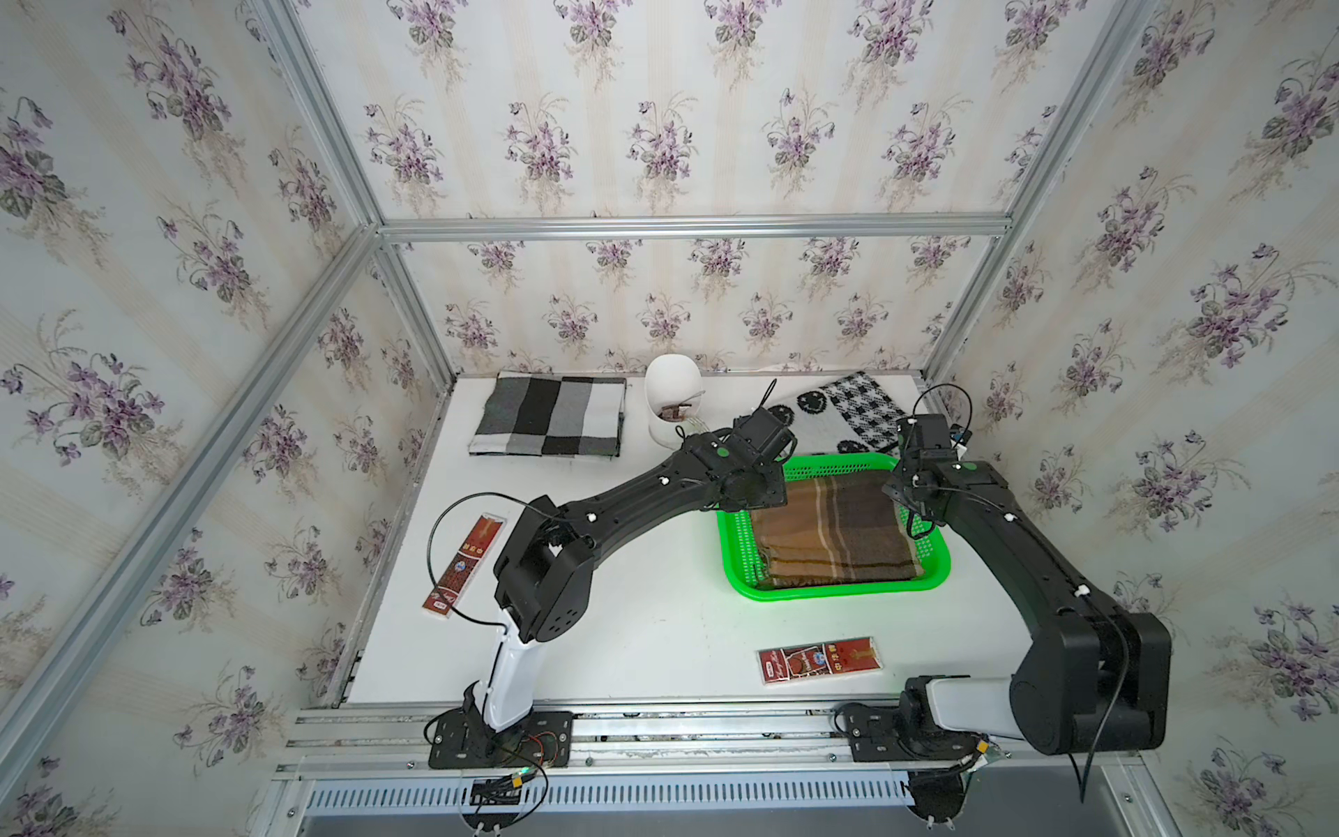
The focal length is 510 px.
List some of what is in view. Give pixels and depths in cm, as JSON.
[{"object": "black white checkered scarf", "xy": [525, 414], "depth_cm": 112.2}, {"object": "aluminium front rail frame", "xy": [634, 758], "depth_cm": 73.7}, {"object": "red flat packet front", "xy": [852, 655], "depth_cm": 80.9}]
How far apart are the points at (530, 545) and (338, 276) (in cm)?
62.9
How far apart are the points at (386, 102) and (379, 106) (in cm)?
1.5
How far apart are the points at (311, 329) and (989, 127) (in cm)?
114.1
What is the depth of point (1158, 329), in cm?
72.0
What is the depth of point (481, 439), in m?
1.088
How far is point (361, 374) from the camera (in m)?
0.951
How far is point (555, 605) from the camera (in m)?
0.487
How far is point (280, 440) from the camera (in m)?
0.753
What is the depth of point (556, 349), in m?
1.209
